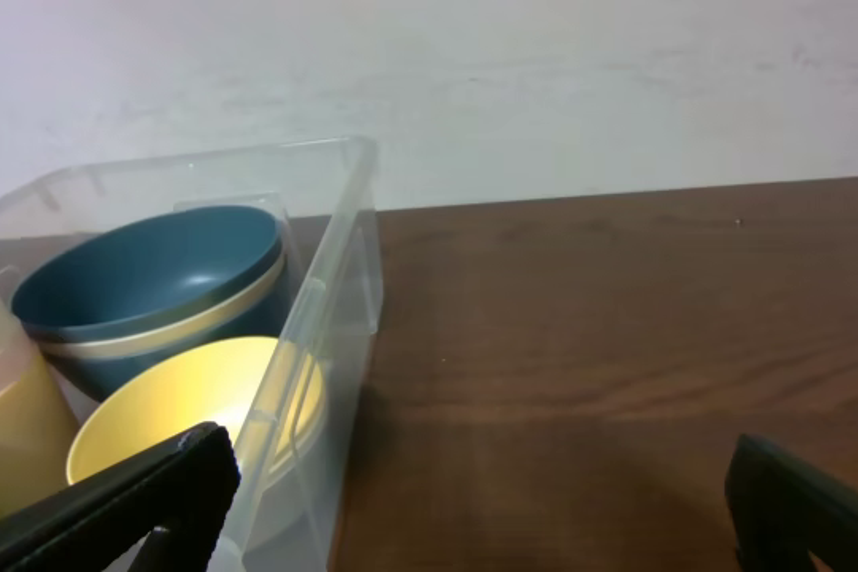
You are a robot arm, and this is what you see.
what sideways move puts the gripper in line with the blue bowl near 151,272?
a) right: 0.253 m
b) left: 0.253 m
b
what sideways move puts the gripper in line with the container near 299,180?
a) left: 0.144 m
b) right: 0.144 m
a
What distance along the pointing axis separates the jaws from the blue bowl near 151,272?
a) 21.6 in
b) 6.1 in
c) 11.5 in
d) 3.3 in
c
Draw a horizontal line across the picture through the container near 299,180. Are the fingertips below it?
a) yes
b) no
a
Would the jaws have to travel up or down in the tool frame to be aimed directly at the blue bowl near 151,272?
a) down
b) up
a
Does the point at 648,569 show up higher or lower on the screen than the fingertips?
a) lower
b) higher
a
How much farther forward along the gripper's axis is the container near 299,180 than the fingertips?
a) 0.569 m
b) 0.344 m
b
